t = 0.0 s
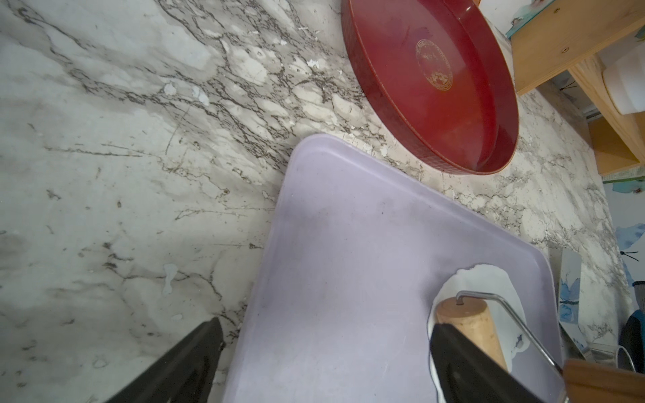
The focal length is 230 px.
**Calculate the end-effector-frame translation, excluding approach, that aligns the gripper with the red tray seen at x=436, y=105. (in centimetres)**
right: 13.9 and up: 6.5

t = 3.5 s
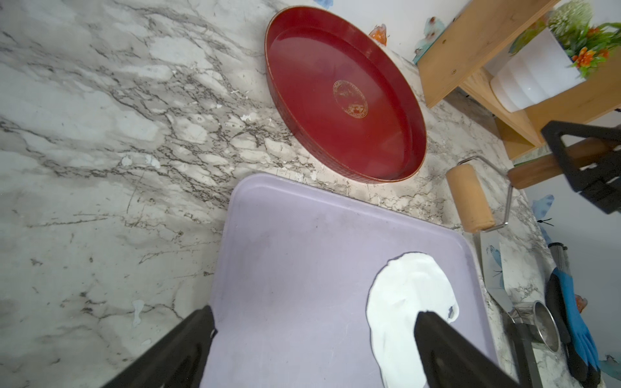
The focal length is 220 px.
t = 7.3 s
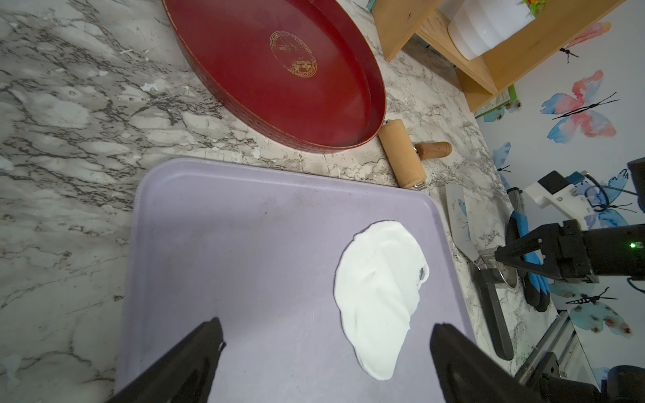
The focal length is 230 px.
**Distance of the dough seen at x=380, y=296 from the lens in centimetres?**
26.0

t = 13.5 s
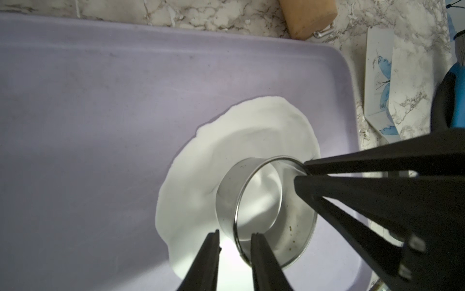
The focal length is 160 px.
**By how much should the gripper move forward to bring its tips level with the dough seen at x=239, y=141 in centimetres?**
6.4

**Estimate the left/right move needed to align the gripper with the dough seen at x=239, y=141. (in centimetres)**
right: 0.4

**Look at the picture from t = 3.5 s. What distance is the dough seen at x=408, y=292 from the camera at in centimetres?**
27.2

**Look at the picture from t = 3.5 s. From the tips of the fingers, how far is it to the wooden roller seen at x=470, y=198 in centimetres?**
31.5

